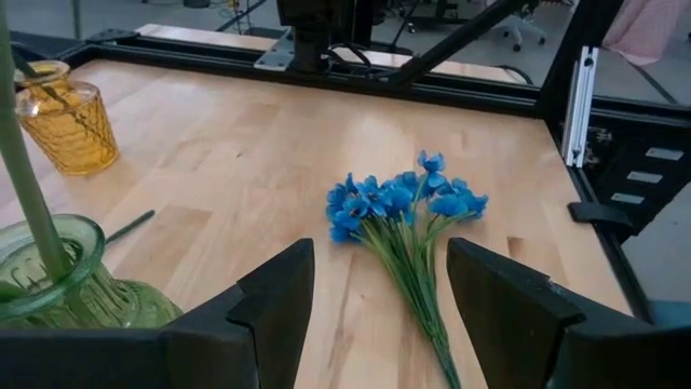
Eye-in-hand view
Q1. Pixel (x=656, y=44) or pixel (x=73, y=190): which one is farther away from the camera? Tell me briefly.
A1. Between pixel (x=656, y=44) and pixel (x=73, y=190), the one lying at greater depth is pixel (x=656, y=44).

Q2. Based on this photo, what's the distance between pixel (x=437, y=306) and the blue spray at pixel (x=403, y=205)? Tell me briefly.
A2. Measured in 3D, the distance from pixel (x=437, y=306) to the blue spray at pixel (x=403, y=205) is 9.1cm.

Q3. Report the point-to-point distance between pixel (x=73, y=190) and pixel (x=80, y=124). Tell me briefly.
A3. The straight-line distance between pixel (x=73, y=190) and pixel (x=80, y=124) is 6.7cm.

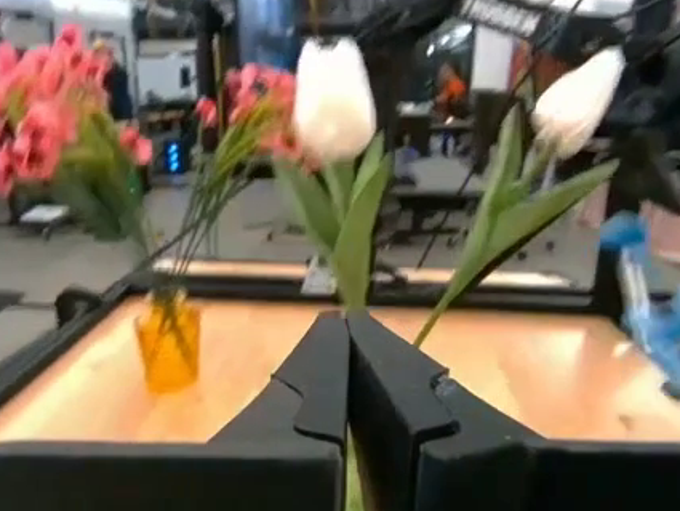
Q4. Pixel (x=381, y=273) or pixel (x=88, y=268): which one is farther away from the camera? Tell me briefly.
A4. Between pixel (x=381, y=273) and pixel (x=88, y=268), the one lying at greater depth is pixel (x=88, y=268).

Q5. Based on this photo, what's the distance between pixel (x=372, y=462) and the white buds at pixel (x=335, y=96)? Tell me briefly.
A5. Measured in 3D, the distance from pixel (x=372, y=462) to the white buds at pixel (x=335, y=96) is 16.3cm.

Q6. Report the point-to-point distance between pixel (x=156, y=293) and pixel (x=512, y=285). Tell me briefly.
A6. The straight-line distance between pixel (x=156, y=293) and pixel (x=512, y=285) is 57.6cm.

